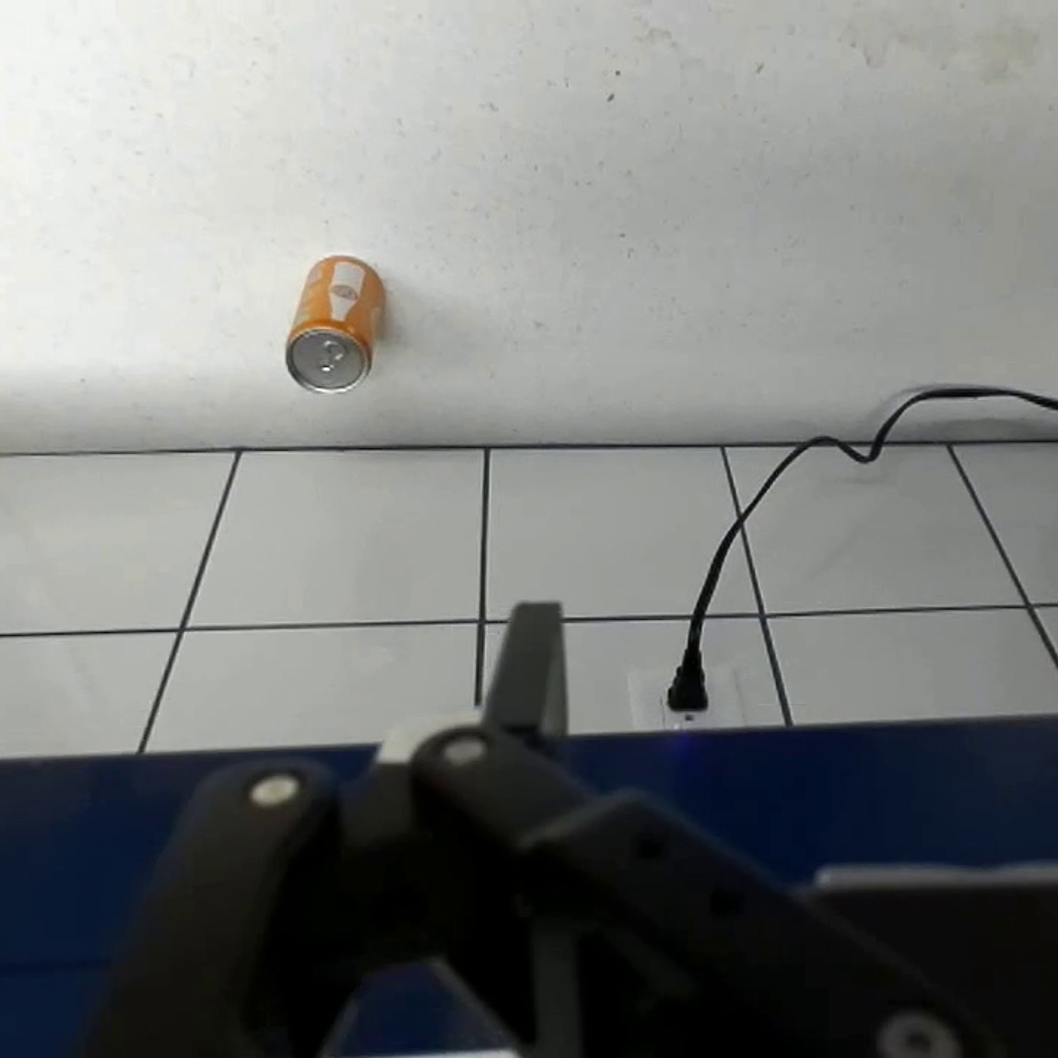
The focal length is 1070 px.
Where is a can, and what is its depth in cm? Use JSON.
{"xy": [343, 296], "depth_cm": 74.5}
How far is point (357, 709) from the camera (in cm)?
68.9
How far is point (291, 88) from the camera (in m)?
0.705
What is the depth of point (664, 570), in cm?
80.3
